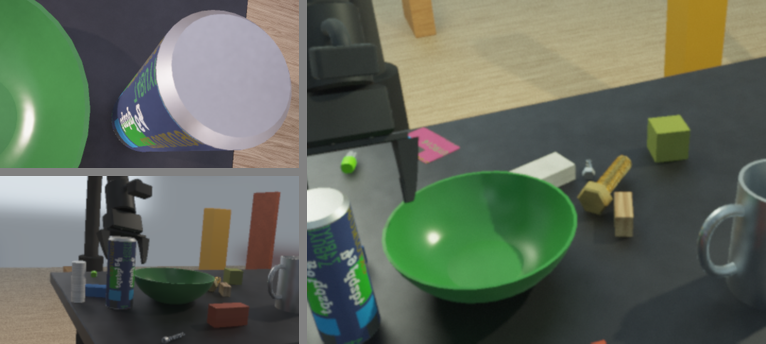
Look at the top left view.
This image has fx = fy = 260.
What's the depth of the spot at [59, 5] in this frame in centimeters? 22.5 cm
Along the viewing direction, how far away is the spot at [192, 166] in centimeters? 22.1 cm
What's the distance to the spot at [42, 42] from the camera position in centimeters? 18.1 cm
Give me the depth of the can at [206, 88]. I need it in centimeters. 9.0 cm
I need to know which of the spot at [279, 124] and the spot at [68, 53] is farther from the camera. the spot at [68, 53]
